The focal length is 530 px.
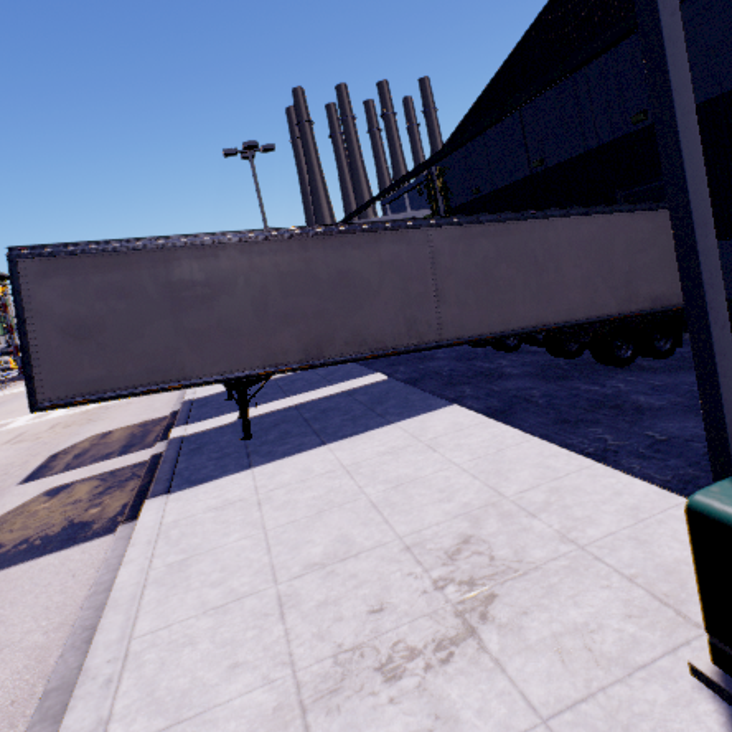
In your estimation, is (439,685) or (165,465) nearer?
(439,685)

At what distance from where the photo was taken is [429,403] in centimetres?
1037

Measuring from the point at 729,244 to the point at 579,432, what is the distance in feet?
25.8

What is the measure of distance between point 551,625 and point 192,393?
52.5ft

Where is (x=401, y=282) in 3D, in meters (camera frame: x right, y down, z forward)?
(0.77, -1.81, 11.05)

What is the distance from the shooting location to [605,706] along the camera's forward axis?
3144 mm

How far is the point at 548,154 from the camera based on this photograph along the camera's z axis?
17976 millimetres

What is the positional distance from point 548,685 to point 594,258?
10.9m

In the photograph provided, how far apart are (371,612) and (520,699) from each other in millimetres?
1457

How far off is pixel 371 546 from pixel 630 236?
35.4 feet

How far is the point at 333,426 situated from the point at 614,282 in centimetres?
774

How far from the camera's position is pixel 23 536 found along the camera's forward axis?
29.6 ft

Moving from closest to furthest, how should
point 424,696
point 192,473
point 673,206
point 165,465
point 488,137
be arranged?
point 673,206
point 424,696
point 192,473
point 165,465
point 488,137

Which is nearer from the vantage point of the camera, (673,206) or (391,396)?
(673,206)

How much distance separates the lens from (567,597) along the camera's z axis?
13.4 feet

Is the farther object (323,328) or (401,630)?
(323,328)

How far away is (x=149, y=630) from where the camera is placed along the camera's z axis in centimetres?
506

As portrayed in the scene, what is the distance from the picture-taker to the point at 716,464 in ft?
11.6

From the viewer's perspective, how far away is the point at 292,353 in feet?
34.9

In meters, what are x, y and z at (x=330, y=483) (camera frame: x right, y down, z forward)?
(-0.46, 1.55, 7.44)

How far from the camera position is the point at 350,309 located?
426 inches

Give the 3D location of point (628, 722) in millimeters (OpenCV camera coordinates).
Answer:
(1439, 1916, 3012)

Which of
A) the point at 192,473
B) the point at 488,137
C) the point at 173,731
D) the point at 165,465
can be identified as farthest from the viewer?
the point at 488,137
